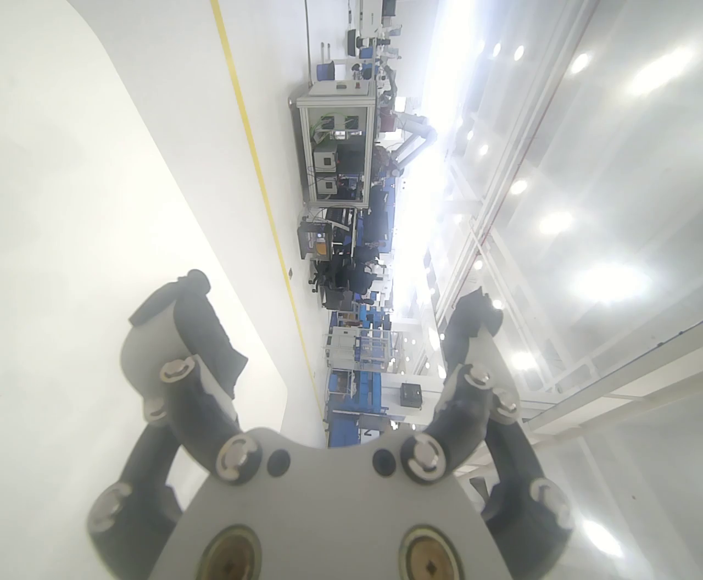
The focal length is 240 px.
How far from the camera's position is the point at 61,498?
0.725 ft

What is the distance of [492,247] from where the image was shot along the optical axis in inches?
219.47

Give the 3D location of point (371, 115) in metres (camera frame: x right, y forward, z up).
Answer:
(0.368, 2.691, 1.900)

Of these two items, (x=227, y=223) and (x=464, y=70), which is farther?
(x=464, y=70)

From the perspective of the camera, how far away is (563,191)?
4208 millimetres

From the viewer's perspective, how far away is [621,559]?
296.3 cm

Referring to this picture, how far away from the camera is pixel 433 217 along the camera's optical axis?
6.072 m

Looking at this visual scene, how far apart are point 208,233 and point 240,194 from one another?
47.3 centimetres

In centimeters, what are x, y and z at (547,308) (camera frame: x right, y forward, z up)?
(365.5, 427.7, -35.5)

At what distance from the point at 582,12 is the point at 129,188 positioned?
273.82 inches

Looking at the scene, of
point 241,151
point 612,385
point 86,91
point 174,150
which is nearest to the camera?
point 86,91

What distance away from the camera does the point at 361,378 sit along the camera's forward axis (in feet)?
22.496

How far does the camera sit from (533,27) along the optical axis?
15.167 feet

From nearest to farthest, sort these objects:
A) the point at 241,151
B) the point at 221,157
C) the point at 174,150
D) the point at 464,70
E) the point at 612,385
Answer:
the point at 174,150 < the point at 221,157 < the point at 241,151 < the point at 612,385 < the point at 464,70

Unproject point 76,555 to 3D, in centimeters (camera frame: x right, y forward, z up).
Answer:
(-25.3, 23.6, -25.8)

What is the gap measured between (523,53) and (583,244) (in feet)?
13.612

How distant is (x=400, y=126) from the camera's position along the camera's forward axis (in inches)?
123.62

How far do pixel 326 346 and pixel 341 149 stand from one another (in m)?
4.443

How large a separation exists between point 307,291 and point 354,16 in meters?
5.254

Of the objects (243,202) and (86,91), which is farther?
(243,202)

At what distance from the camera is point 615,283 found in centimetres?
334.2

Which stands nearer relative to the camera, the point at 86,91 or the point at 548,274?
the point at 86,91

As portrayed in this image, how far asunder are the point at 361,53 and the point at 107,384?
5.843 metres
